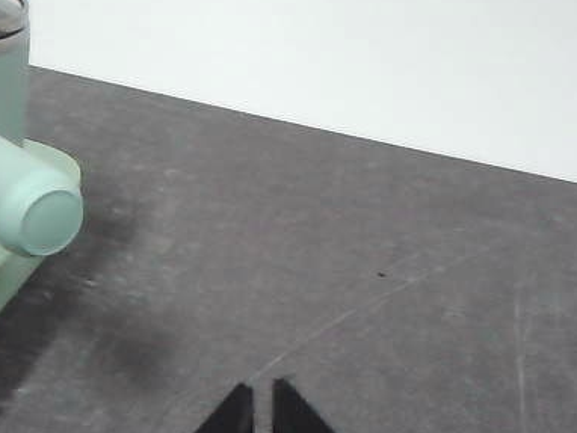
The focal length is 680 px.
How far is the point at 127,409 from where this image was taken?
304mm

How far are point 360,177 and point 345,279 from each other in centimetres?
19.5

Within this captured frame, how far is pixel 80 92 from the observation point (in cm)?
67.9

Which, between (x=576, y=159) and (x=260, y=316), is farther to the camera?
(x=576, y=159)

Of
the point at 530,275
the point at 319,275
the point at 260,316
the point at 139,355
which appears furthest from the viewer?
the point at 530,275

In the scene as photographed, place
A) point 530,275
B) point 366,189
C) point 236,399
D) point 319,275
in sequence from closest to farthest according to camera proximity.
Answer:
point 236,399, point 319,275, point 530,275, point 366,189

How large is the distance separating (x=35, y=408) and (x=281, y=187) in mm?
316

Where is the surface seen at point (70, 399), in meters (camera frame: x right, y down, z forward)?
(-0.099, 0.083, 0.302)

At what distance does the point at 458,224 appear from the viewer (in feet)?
1.91

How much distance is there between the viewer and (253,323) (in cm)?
38.6

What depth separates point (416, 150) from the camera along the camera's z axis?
0.74m

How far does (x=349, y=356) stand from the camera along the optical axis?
1.238ft

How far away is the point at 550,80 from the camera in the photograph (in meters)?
0.70

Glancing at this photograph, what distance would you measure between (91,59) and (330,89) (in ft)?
0.83

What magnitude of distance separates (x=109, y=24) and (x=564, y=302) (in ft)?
1.67

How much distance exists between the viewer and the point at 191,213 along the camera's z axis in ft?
1.62

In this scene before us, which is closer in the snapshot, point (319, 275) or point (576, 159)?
point (319, 275)

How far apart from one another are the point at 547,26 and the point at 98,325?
535 mm

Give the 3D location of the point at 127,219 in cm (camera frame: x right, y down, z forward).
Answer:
(-11.1, 0.2, 46.4)

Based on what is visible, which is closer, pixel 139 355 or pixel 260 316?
pixel 139 355

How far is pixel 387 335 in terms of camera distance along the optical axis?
40.4 centimetres

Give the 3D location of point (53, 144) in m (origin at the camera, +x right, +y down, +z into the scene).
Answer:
(-0.192, -0.059, 0.553)

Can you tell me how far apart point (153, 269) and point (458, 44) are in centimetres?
42.6
